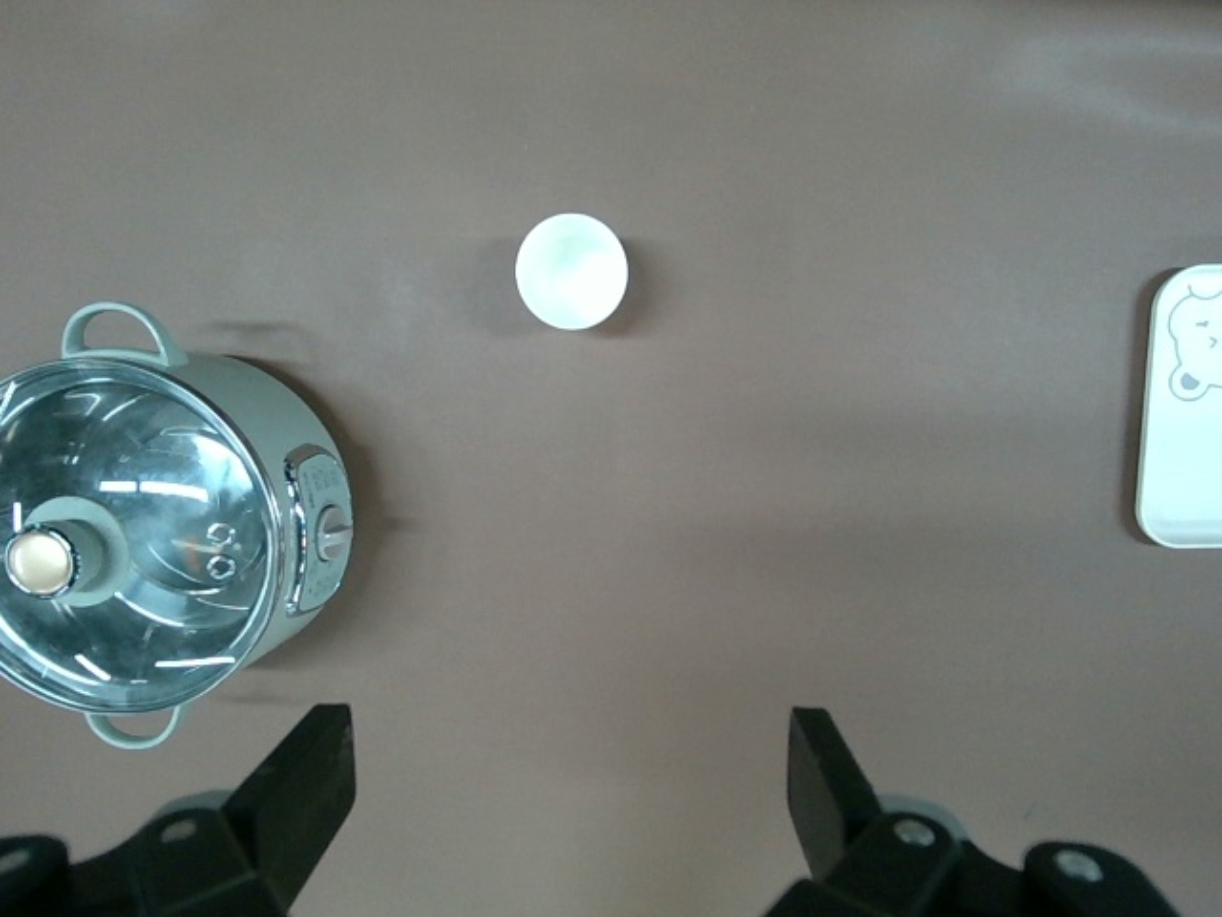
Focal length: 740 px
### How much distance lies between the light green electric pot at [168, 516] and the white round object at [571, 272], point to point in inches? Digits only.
14.0

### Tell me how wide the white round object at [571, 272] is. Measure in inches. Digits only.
3.0

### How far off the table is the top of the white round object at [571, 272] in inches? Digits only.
3.2

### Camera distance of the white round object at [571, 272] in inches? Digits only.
20.3

